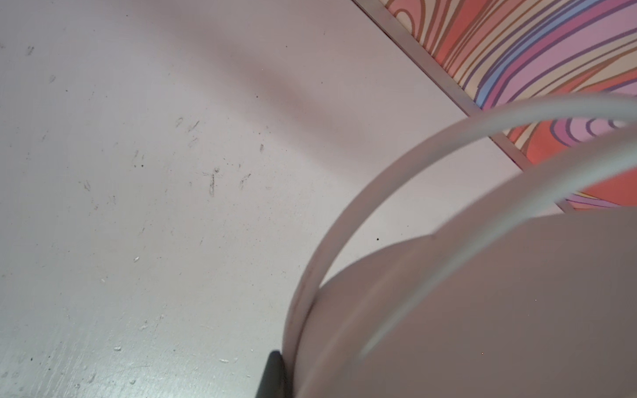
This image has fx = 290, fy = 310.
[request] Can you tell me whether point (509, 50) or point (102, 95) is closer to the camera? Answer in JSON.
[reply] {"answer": "point (102, 95)"}
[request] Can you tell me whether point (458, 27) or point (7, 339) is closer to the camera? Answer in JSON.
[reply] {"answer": "point (7, 339)"}
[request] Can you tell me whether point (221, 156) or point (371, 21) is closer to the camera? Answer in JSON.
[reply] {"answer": "point (221, 156)"}
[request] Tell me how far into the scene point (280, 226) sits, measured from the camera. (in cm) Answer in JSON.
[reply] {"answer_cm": 27.3}
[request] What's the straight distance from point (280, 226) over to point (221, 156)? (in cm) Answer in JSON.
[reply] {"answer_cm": 8.0}
